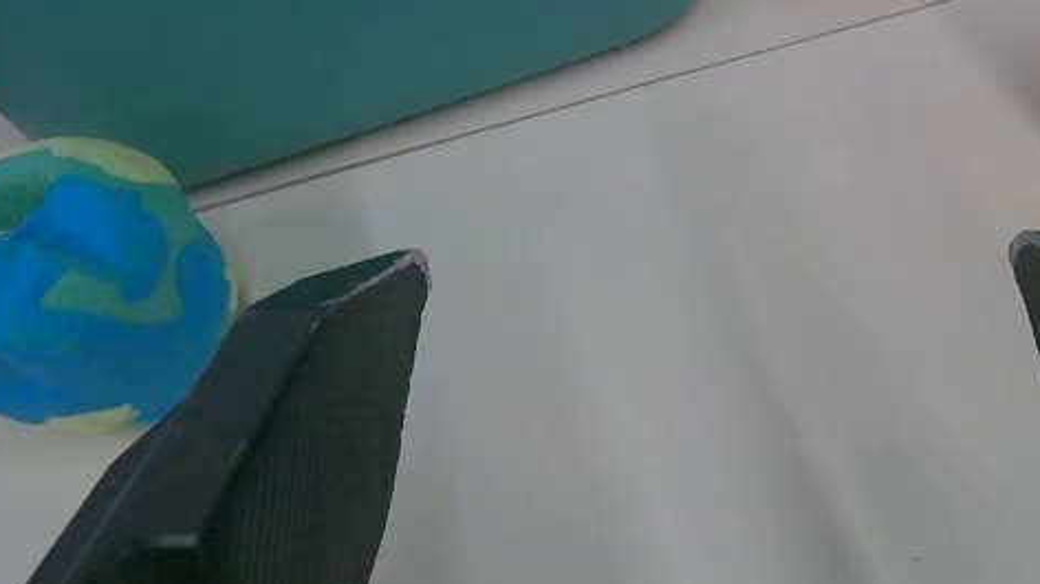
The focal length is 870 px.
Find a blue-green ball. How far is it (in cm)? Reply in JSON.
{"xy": [78, 283], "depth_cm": 18.3}
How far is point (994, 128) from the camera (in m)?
0.252
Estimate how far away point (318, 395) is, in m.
0.070
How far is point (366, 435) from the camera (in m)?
0.078
